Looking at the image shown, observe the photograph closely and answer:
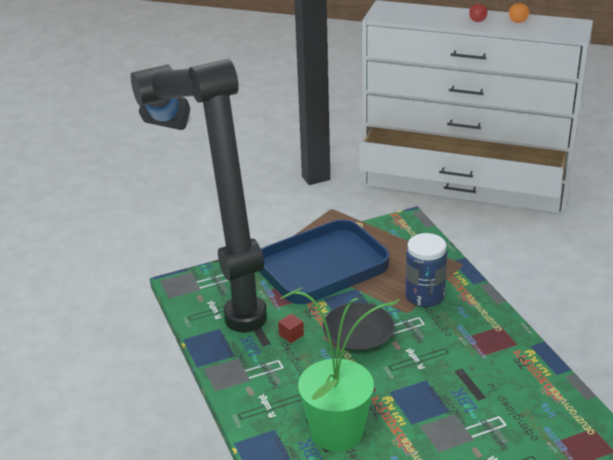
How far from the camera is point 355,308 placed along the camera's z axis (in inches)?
81.17

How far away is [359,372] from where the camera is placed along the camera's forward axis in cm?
176.5

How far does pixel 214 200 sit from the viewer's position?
388.7 centimetres

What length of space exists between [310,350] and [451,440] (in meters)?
0.349

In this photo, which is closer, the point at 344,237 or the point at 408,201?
the point at 344,237

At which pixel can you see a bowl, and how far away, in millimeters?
(365, 331), 2028 millimeters

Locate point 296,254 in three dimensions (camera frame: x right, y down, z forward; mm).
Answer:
(-23, 54, 2253)

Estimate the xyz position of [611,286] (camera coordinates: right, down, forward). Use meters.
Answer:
(1.019, 0.188, 3.374)

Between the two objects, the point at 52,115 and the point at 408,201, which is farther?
the point at 52,115

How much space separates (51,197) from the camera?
394.3 cm

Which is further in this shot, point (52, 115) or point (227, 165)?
point (52, 115)

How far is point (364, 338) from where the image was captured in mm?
2011

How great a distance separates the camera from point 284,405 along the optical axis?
1871 millimetres

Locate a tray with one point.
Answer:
[323,261]

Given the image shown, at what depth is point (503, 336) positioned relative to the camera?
6.585ft

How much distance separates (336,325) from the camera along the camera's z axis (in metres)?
2.038

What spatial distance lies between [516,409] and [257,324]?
53.6 centimetres

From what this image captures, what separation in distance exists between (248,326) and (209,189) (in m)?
1.971

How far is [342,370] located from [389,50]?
200.5 cm
